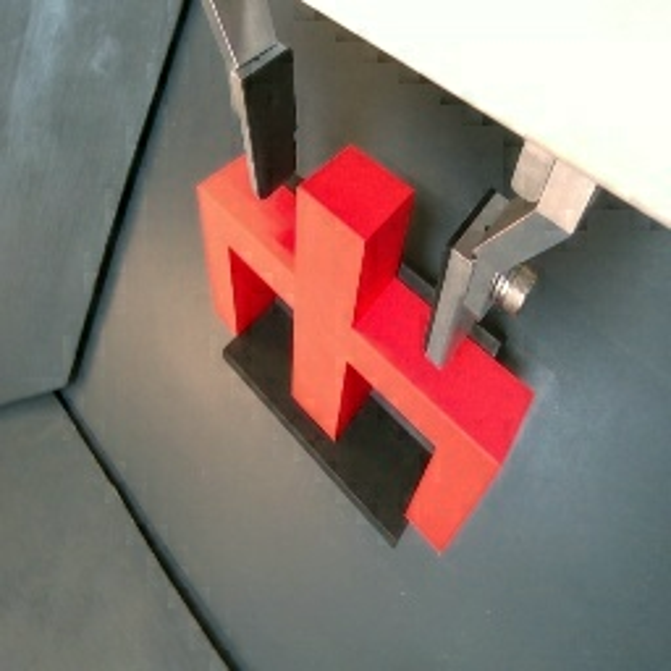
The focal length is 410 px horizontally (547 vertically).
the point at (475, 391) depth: 5.8 in
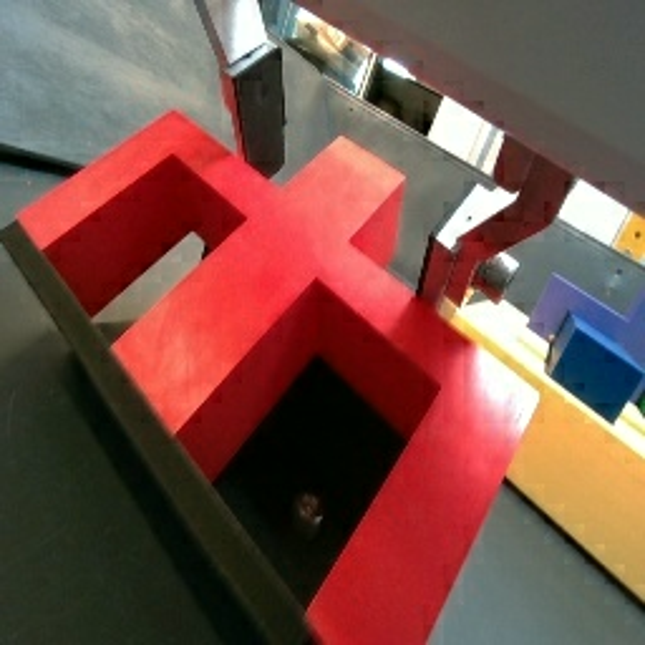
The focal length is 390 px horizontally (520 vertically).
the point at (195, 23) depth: 15.7 in
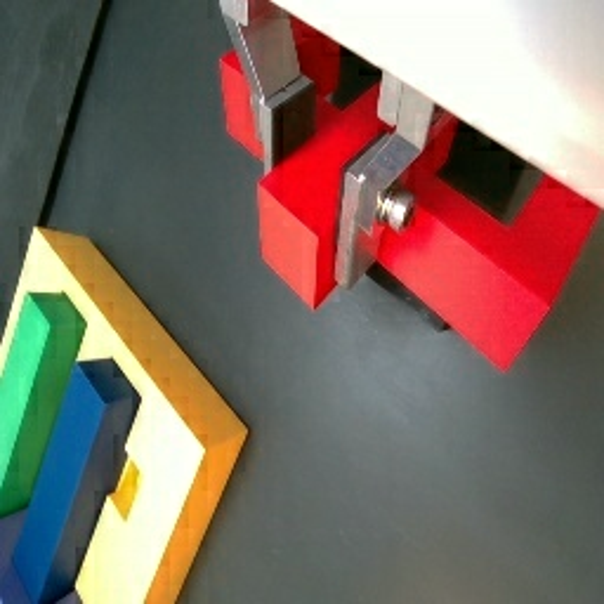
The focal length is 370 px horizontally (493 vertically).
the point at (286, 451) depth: 10.6 in
